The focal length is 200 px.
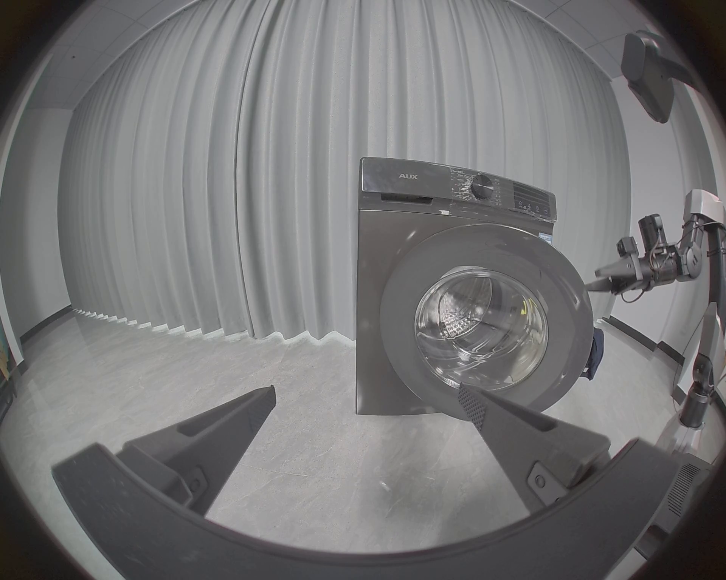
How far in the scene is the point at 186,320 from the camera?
1.064 m

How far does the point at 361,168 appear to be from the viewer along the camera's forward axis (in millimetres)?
408

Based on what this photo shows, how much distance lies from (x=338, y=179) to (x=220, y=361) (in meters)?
1.150

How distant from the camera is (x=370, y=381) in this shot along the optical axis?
23.90 inches

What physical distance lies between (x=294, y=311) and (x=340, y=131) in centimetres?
99.7

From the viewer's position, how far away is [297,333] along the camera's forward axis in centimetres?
116.6

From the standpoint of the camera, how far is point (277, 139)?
791 millimetres

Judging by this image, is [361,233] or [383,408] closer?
[361,233]

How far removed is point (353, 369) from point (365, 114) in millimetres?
1290

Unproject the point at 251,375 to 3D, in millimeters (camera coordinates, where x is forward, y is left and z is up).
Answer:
(845, 544, -422)

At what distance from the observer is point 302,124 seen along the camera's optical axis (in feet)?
2.518

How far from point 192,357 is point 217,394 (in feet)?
1.292

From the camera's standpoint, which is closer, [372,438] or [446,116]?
[372,438]

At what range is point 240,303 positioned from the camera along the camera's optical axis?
102.7 cm

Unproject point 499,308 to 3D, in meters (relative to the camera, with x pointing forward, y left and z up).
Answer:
(0.529, -0.420, -0.058)

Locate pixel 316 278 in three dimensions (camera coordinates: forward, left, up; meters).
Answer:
(1.029, 0.241, 0.060)

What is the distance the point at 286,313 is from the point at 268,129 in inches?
39.30

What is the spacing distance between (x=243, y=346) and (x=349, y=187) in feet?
3.539

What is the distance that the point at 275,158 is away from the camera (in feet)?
2.685

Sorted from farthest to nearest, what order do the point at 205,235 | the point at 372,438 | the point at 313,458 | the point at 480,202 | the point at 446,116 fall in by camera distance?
the point at 205,235 → the point at 446,116 → the point at 372,438 → the point at 313,458 → the point at 480,202

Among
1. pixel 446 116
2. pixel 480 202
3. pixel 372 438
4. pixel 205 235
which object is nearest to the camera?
pixel 480 202

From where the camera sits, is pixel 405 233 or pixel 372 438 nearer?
pixel 405 233

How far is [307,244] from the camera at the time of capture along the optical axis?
970mm
